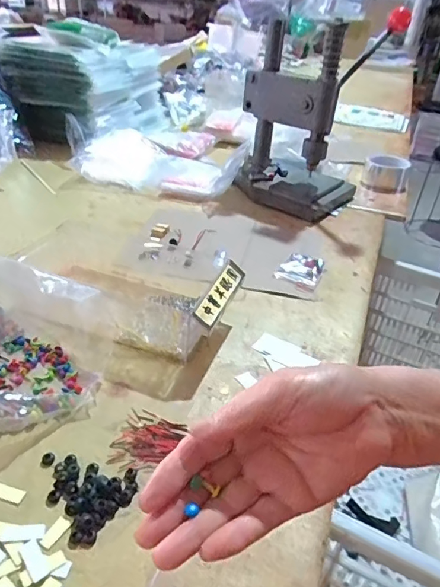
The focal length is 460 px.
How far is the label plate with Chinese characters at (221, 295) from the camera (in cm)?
48.6
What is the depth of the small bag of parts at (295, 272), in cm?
64.2
